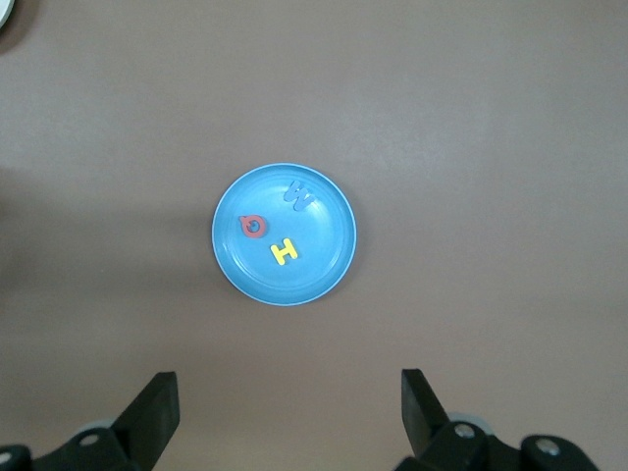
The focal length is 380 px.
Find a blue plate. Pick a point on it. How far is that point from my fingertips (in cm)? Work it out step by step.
Where the fingertips would meet: pixel (291, 375), depth ~ 16.4 cm
Blue plate: pixel (285, 235), depth ~ 53.9 cm
Forward = object depth - fingertip depth = 53.9 - 16.4 = 37.5 cm
Right of the fingertips ~ -3.3 cm
Down from the fingertips ~ -6.3 cm
Total distance = sqrt(forward**2 + right**2 + down**2) = sqrt(37.5**2 + (-3.3)**2 + (-6.3)**2) = 38.2 cm
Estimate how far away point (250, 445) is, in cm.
59.6
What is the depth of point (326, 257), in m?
0.541
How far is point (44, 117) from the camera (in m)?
0.521
